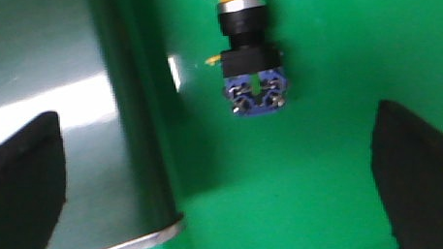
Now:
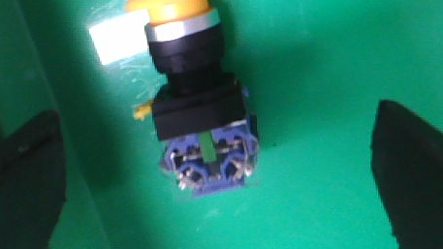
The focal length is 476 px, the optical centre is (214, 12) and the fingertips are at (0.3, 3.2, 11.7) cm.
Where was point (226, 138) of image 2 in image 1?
[268, 78]
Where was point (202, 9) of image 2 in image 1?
out of view
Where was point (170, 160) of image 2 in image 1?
[230, 92]
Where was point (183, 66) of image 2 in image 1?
[242, 28]
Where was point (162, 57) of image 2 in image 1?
[228, 22]
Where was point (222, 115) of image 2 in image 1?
[266, 62]
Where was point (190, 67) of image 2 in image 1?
[246, 29]
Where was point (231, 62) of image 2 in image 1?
[271, 37]
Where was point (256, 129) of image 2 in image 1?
[286, 78]
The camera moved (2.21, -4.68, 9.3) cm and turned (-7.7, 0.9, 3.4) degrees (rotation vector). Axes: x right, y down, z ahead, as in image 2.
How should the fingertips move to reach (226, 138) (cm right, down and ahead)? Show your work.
Same point in image 1: (268, 78)
Lens distortion: small
Corrected for the turn = (268, 78) rotated by (7.7, -0.9, -3.4) degrees = (262, 11)
Disparity in y = 11 - 138 = -127 px
Pixels from centre = 11 - 12 = -1 px
Depth = (focal length · move down - pixels from centre · move ahead) / disparity = (476 · (-4.68) - (-1) · 9.3) / (-127) = (-2227.68 - (-9.3)) / (-127) = -2218.38 / (-127) = 17.5 cm
Right of the camera = (x - centre x) · depth / focal length = (226 - 214) · 17.5 / 476 = 0.4 cm
Down from the camera = (y - centre y) · depth / focal length = (138 - 12) · 17.5 / 476 = 4.6 cm
From the fingertips = (right, down, depth) - fingertips = (0.4, 4.6, 17.5) - (0.3, 3.2, 11.7) = (0.1, 1.4, 5.8) cm
Between the fingers? no
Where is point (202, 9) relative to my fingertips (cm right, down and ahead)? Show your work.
Same point in image 1: out of view, so can't triangulate
Depth ≈ 17.5 cm
Right of the camera = (x - centre x) · depth / focal length = (202 - 214) · 17.5 / 476 = -0.4 cm
Down from the camera = (y - centre y) · depth / focal length = (9 - 12) · 17.5 / 476 = -0.1 cm
From the fingertips = (right, down, depth) - fingertips = (-0.4, -0.1, 17.5) - (0.3, 3.2, 11.7) = (-0.7, -3.3, 5.8) cm
Between the fingers? no
